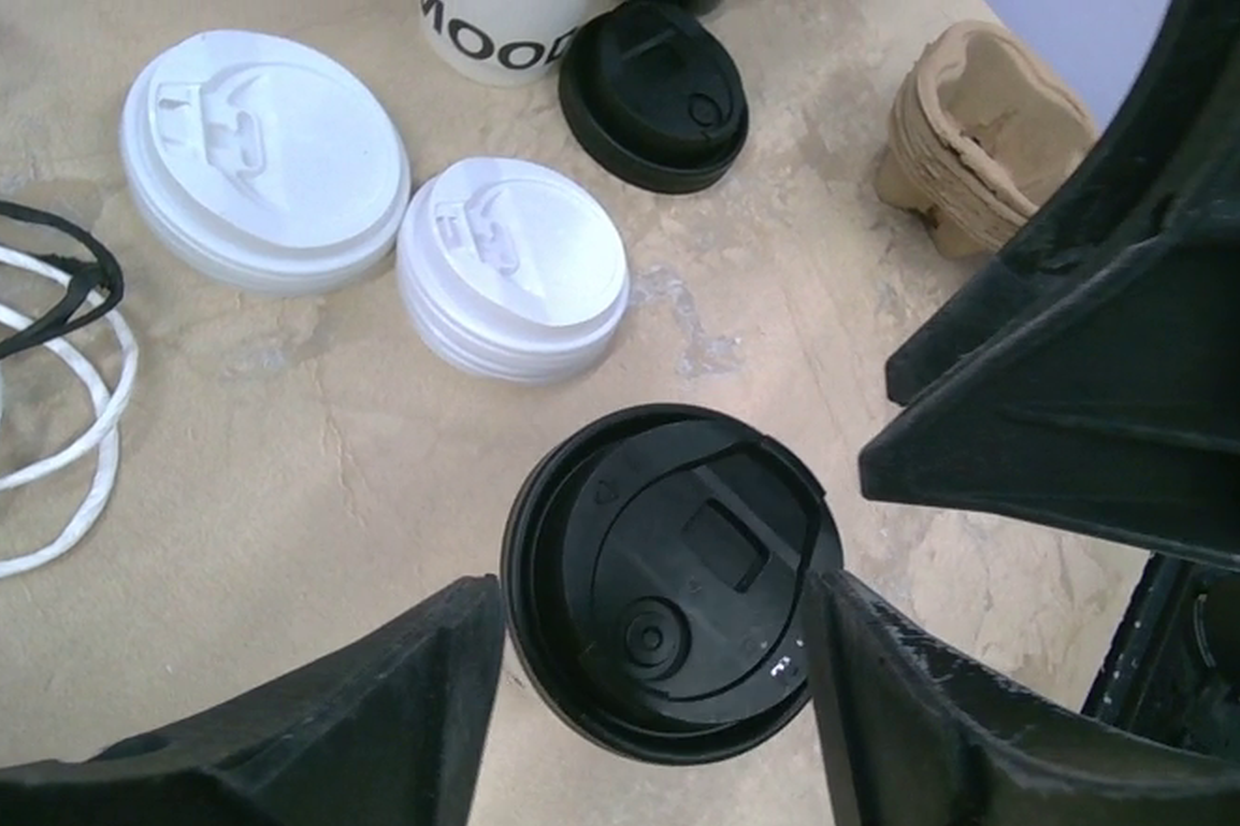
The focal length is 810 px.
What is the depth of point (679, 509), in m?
0.188
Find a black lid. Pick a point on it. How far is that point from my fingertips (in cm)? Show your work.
Where the fingertips would meet: pixel (656, 590), depth ≈ 14.8 cm
Black lid: pixel (672, 535), depth ≈ 18.6 cm
Forward = object depth − fingertip depth = 18.6 − 14.8 = 3.8 cm
Right of the fingertips ≈ 0.2 cm
Down from the fingertips ≈ -0.6 cm
Total distance = √(forward² + right² + down²) = √(3.8² + 0.2² + (-0.6)²) = 3.9 cm
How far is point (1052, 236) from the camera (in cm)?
18.7
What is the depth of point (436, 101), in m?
0.333
